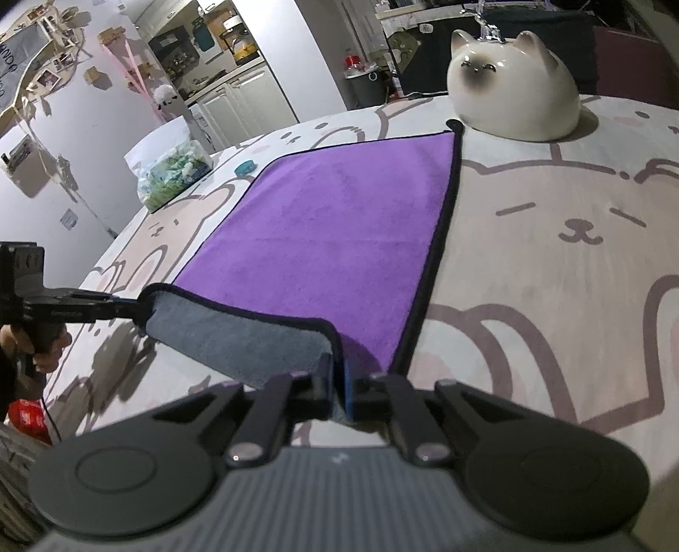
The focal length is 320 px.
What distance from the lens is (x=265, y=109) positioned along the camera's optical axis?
2211 mm

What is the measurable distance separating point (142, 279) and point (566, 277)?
51.1 centimetres

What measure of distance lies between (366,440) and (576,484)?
0.439 feet

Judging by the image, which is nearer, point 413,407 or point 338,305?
point 413,407

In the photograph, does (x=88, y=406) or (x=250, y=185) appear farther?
(x=250, y=185)

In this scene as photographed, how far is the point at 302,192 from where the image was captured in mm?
353

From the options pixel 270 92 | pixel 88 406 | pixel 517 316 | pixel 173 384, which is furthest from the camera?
pixel 270 92

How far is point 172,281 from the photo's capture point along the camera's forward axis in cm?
35.2

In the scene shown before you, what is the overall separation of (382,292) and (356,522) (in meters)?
0.184

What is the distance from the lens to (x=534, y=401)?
0.134m

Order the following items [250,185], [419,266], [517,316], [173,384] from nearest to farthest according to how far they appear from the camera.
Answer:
[517,316]
[419,266]
[173,384]
[250,185]

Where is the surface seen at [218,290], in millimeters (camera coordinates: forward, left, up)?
(297, 120, -2)

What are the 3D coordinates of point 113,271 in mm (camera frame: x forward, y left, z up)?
(508, 448, 33)

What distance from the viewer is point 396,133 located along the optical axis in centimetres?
38.0

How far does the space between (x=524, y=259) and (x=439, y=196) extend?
0.100 meters

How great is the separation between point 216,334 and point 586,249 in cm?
28.8

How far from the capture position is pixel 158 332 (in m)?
0.278

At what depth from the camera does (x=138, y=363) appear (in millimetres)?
286

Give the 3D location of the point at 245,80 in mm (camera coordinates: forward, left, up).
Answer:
(2007, 739, 1634)

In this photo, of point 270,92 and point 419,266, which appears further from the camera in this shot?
point 270,92

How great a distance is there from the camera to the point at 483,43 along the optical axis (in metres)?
0.244

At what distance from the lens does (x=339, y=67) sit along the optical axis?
1821 mm

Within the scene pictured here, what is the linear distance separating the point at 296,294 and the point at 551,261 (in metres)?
0.193
